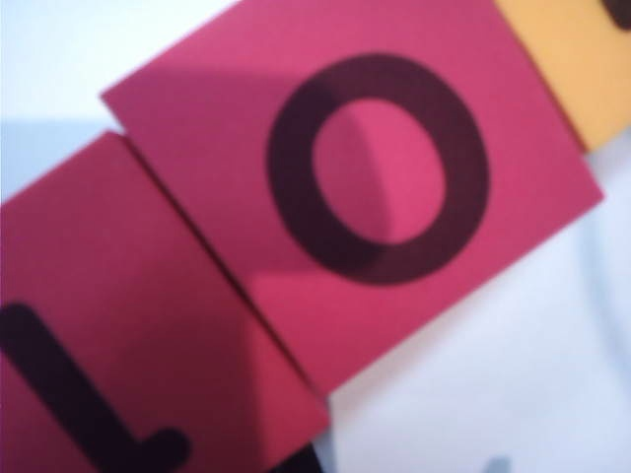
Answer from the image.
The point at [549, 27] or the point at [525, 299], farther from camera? point at [525, 299]
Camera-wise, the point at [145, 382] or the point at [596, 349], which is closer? point at [145, 382]
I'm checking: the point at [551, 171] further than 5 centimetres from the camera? Yes.
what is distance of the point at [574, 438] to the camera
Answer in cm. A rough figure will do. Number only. 12
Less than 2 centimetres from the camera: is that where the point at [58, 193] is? No.
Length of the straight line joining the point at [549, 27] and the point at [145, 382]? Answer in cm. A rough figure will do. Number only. 7
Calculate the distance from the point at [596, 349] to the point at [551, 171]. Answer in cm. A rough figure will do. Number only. 8
